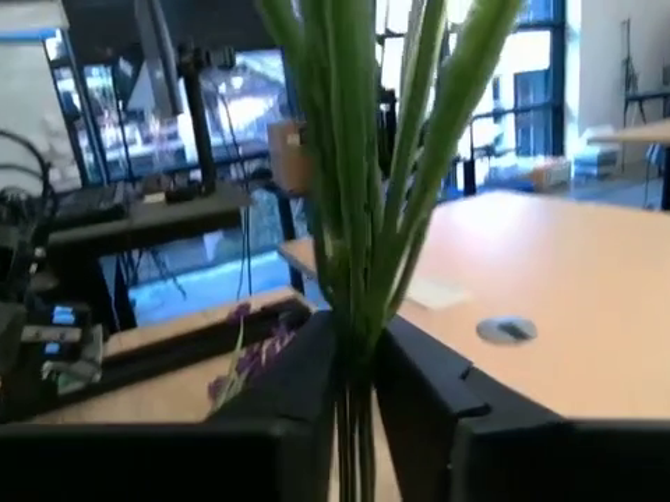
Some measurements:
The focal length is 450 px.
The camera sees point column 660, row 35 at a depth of five hundred eight centimetres.
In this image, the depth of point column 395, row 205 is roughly nine centimetres.
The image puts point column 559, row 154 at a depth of five hundred forty-three centimetres.
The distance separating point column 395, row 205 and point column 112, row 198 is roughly one hundred seven centimetres.
